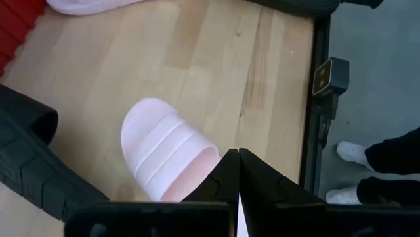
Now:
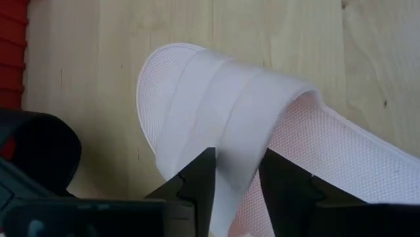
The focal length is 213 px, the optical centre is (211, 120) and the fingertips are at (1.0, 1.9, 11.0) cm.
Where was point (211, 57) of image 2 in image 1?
[178, 117]
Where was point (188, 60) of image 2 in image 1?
[165, 113]
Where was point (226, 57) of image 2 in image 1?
[185, 120]
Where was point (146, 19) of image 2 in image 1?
[141, 75]
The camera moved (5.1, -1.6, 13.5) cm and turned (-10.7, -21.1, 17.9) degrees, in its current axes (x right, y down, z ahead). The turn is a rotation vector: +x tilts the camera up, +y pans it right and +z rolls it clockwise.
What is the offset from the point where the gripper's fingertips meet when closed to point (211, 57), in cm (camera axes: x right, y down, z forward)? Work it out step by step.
Match in image 1: (178, 117)
Lens distortion: small
Corrected for the turn = (178, 117) rotated by (10.7, 21.1, -17.9) degrees = (251, 75)
Shift in x = 251 - 211 = 40 px
Pixels from centre = 251 - 211 = 40 px
Depth = (focal length · move right - pixels from centre · move ahead) / shift = (213 · 5.1 - 40 · 13.5) / 40 = (1086.3 - 540) / 40 = 546.3 / 40 = 13.7 cm
Right of the camera = (x - centre x) · depth / focal length = (211 - 211) · 13.7 / 213 = 0.0 cm
Down from the camera = (y - centre y) · depth / focal length = (57 - 120) · 13.7 / 213 = -4.1 cm
Offset = (right, down, depth) - fingertips = (0.0, -4.1, 13.7) - (1.0, 1.9, 11.0) = (-1.0, -6.0, 2.7) cm
Is that point where the fingertips would close? no
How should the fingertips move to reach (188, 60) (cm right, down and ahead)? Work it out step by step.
Match in image 1: (165, 113)
Lens distortion: small
Corrected for the turn = (165, 113) rotated by (10.7, 21.1, -17.9) degrees = (237, 75)
Shift in x = 237 - 188 = 49 px
Pixels from centre = 237 - 211 = 26 px
Depth = (focal length · move right - pixels from centre · move ahead) / shift = (213 · 5.1 - 26 · 13.5) / 49 = (1086.3 - 351) / 49 = 735.3 / 49 = 15.0 cm
Right of the camera = (x - centre x) · depth / focal length = (188 - 211) · 15.0 / 213 = -1.6 cm
Down from the camera = (y - centre y) · depth / focal length = (60 - 120) · 15.0 / 213 = -4.2 cm
Offset = (right, down, depth) - fingertips = (-1.6, -4.2, 15.0) - (1.0, 1.9, 11.0) = (-2.6, -6.1, 4.0) cm
Is that point where the fingertips would close? no
